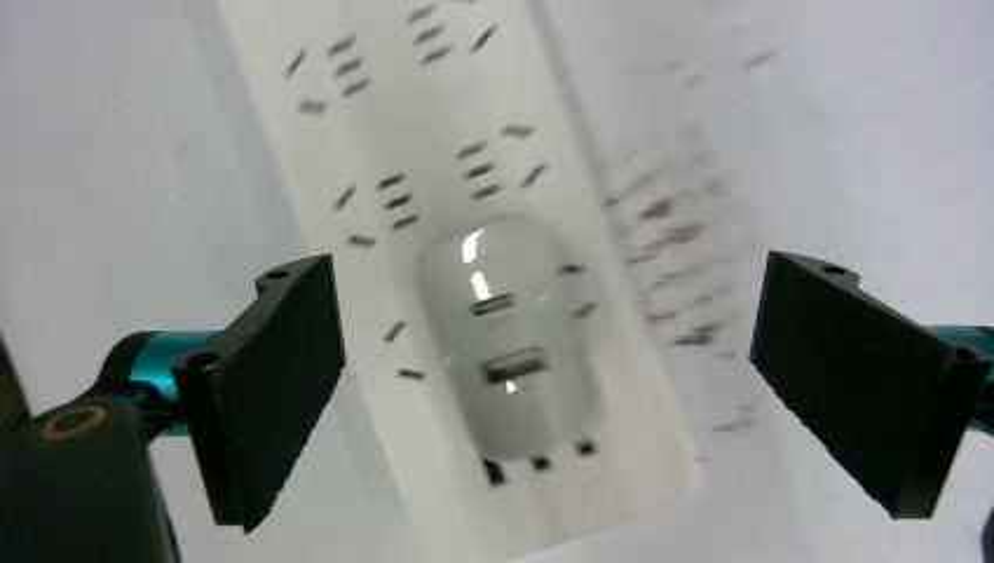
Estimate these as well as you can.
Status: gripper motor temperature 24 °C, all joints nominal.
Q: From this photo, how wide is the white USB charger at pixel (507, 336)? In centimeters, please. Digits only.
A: 4.0
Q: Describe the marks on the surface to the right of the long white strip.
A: Brown smudges and streaks
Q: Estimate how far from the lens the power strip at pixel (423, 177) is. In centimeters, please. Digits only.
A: 14.8
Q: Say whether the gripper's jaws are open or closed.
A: The gripper's jaws are open, with a wide gap between them.
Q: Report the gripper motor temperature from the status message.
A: 24 °C
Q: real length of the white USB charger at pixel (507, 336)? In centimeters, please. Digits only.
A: 6.7
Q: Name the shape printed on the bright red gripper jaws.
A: The jaws are black, not red, and no printed shape is visible.
